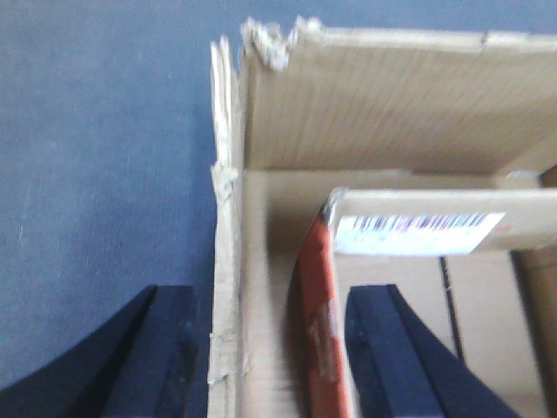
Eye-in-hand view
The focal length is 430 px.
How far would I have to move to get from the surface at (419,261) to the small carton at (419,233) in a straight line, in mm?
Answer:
approx. 103 millimeters
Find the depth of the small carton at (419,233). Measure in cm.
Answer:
approx. 28.5 centimeters
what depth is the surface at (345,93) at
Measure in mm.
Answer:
approx. 302 millimeters
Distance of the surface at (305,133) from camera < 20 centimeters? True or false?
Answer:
false
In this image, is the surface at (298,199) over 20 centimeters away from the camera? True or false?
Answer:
true
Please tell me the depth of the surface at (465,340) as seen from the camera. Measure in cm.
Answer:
approx. 35.2 centimeters
